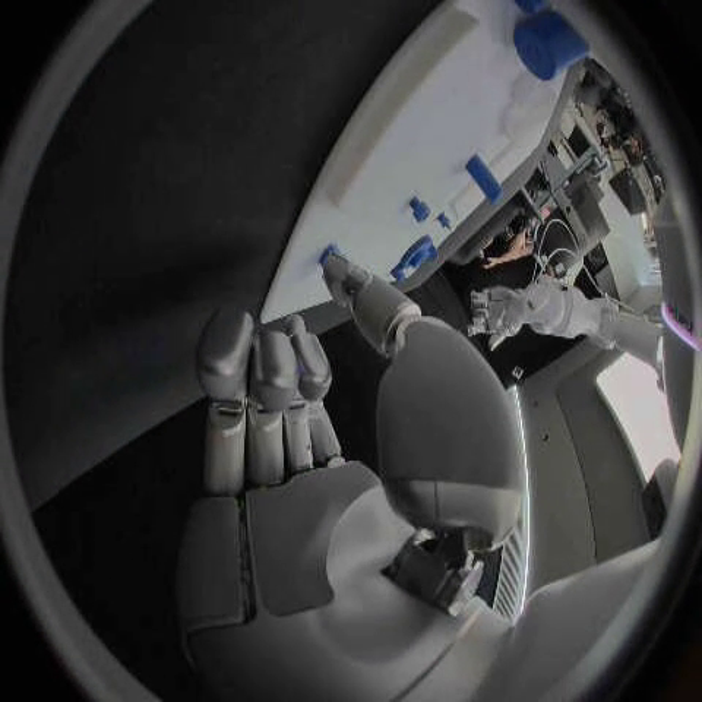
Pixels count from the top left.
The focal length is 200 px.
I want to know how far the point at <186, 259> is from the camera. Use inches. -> I'd estimate 3.1 in.
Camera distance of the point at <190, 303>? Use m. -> Approximately 0.102 m.
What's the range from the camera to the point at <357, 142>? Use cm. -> 7.7 cm, roughly.
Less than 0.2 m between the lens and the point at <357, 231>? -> Yes
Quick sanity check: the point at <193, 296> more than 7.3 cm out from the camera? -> Yes
